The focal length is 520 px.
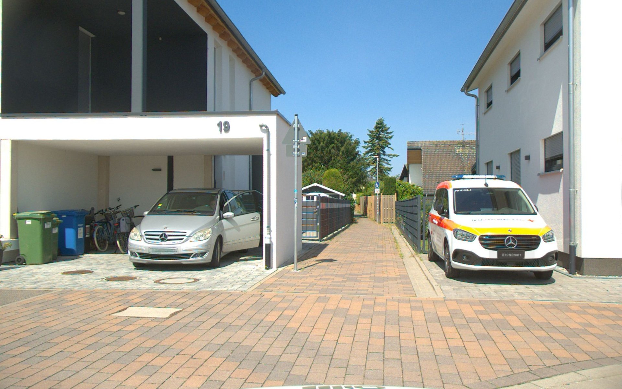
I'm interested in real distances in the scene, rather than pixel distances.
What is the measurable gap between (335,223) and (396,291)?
15.7m

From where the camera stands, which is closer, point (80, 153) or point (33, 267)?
point (33, 267)

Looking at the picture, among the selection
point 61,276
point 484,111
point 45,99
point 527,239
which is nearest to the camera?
point 527,239

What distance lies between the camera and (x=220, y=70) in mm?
16683

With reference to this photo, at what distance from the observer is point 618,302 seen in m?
7.15

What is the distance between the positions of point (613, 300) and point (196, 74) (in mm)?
11950

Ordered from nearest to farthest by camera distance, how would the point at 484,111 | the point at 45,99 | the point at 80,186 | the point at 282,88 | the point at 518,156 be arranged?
the point at 45,99
the point at 80,186
the point at 518,156
the point at 484,111
the point at 282,88

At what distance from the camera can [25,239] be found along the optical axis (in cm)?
1108

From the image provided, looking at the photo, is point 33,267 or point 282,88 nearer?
point 33,267

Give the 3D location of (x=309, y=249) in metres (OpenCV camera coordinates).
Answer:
(-0.19, 1.57, 14.82)

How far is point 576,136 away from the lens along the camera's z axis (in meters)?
9.99

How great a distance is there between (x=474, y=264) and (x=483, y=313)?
215cm

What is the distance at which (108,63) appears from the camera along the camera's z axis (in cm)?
1549

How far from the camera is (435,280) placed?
349 inches

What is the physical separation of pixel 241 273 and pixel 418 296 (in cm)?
372

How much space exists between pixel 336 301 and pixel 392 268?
404 cm

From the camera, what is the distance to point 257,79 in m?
20.4

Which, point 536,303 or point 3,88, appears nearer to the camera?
point 536,303

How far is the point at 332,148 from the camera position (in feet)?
151

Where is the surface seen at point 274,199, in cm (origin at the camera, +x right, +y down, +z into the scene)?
(-84, 16, 1059)

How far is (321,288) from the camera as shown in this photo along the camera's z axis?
8.10 metres

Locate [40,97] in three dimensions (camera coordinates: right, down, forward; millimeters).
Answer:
(-6593, -2154, 12528)

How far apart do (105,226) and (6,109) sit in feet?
11.0
